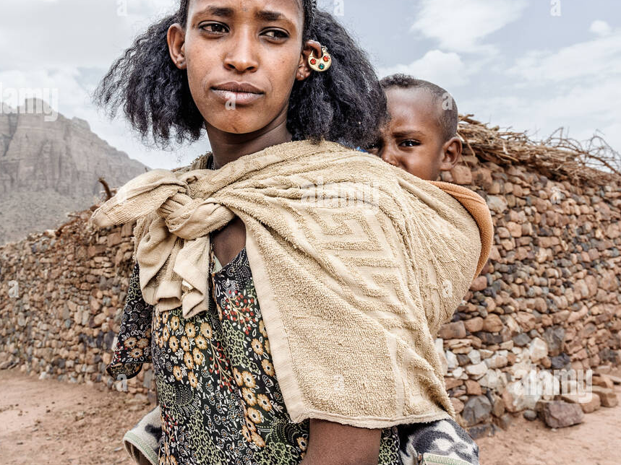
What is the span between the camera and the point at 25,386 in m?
8.97

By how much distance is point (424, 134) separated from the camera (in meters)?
2.19

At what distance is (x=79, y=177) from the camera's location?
75247mm

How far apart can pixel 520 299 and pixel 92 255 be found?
239 inches

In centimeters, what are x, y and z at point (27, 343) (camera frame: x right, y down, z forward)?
(-532, 209, 1037)

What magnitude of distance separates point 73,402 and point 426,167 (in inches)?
270

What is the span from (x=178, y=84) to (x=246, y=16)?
0.38m

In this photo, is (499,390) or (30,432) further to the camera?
(30,432)

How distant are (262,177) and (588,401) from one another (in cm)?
596

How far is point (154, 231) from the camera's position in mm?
1099

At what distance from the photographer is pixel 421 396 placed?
887mm

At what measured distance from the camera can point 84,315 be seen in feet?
27.3

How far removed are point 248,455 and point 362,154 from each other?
60cm

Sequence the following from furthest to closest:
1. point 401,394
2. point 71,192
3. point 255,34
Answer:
1. point 71,192
2. point 255,34
3. point 401,394

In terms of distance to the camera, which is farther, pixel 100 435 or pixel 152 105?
pixel 100 435

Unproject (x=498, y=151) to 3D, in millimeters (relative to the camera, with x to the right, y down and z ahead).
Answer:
(2031, -878, 5621)

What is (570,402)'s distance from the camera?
555 centimetres

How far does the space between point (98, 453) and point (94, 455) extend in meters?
0.04

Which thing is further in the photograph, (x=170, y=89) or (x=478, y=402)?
(x=478, y=402)

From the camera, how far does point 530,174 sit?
6.36m

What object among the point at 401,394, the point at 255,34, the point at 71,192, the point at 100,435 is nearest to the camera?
the point at 401,394

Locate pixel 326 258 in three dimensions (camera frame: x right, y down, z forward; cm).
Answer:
(3, 4, 86)

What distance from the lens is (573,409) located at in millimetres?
5387
